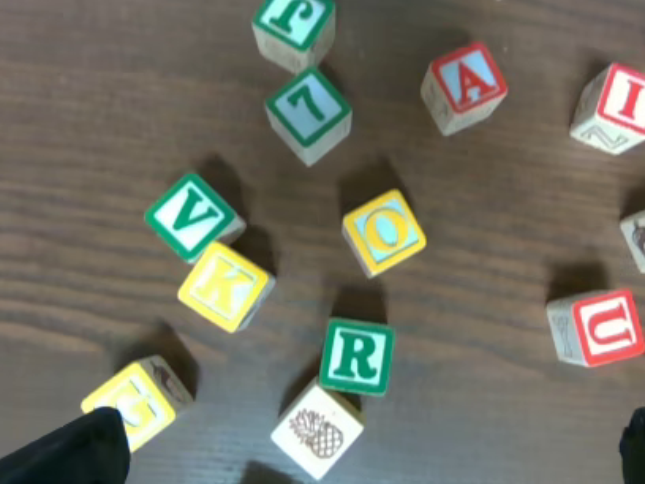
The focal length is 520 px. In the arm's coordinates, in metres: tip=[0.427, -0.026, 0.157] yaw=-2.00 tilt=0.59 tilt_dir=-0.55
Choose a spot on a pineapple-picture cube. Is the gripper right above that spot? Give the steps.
Pineapple-picture cube: pixel (320, 429)
Where the gripper would land: (342, 372)
Gap right in the image ≈ -0.009 m
Gap up in the image ≈ -0.024 m
Image right, in the arm's axes = (cos(yaw), sin(yaw)) = (cos(-2.00), sin(-2.00)) = (-0.416, -0.909)
Image up, in the arm's axes = (-sin(yaw), cos(yaw)) = (0.909, -0.416)
Move = gap right · image right + gap up · image up = -0.009 · (-0.416, -0.909) + (-0.024) · (0.909, -0.416) = (-0.018, 0.018) m
Goal = tip + move = (0.427, -0.026) + (-0.018, 0.018) = (0.409, -0.008) m
Length of the move = √((-0.018)² + 0.018²) = 0.025 m
Lined up (within 0.02 m)? 0.025 ≥ 0.02, so no
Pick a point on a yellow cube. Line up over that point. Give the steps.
Yellow cube: pixel (383, 231)
Where the gripper would land: (342, 372)
Gap right in the image ≈ 0.016 m
Gap up in the image ≈ 0.063 m
Image right, in the arm's axes = (cos(yaw), sin(yaw)) = (cos(-2.00), sin(-2.00)) = (-0.416, -0.909)
Image up, in the arm's axes = (-sin(yaw), cos(yaw)) = (0.909, -0.416)
Move = gap right · image right + gap up · image up = 0.016 · (-0.416, -0.909) + 0.063 · (0.909, -0.416) = (0.051, -0.041) m
Goal = tip + move = (0.427, -0.026) + (0.051, -0.041) = (0.478, -0.067) m
Length of the move = √(0.051² + (-0.041)²) = 0.065 m
Lined up to begin with (within 0.02 m)? 0.065 ≥ 0.02, so no
